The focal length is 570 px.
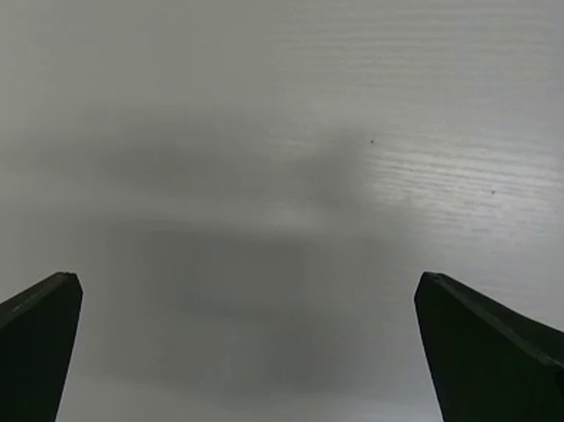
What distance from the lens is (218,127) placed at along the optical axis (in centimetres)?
24.9

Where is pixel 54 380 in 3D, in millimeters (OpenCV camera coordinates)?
(-52, 39, 128)

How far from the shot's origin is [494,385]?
104 millimetres

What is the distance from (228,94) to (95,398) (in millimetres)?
153

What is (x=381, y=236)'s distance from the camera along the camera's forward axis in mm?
245

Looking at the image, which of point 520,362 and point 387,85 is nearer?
point 520,362

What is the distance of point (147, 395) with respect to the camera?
25.9 centimetres

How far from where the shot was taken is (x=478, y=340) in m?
0.110

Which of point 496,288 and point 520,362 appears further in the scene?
point 496,288

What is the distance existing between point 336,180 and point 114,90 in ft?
0.354

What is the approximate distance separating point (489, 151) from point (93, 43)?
18.0cm

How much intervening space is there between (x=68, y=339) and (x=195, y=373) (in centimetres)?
12.7

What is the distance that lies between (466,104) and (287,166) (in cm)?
7.9

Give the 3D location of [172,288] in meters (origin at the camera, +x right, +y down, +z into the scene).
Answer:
(-0.050, 0.035, 0.255)

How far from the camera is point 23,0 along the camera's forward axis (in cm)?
25.4

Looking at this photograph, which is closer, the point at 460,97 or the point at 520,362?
the point at 520,362

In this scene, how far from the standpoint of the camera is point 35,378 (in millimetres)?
117

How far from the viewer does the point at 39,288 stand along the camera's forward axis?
0.125m

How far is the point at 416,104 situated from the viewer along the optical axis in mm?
241

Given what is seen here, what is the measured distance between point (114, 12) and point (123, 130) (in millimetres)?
54

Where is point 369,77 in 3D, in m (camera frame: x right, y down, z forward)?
(0.037, -0.057, 0.242)
